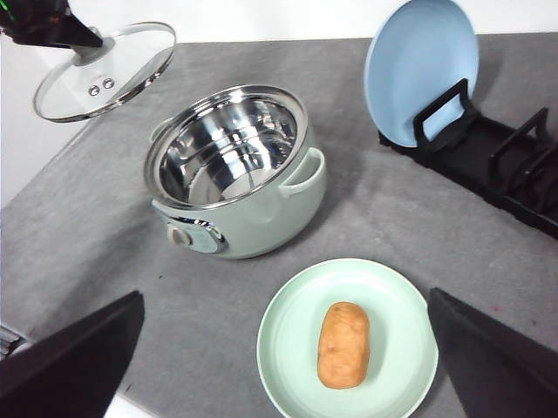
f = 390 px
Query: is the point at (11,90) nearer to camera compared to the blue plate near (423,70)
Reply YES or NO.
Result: NO
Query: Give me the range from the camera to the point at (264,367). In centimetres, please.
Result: about 45.0cm
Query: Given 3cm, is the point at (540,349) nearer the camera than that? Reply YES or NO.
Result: NO
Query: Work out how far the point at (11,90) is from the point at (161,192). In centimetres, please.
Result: about 61.4cm
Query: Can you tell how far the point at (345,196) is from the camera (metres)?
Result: about 0.593m
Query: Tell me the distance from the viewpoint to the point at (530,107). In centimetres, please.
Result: about 59.5cm
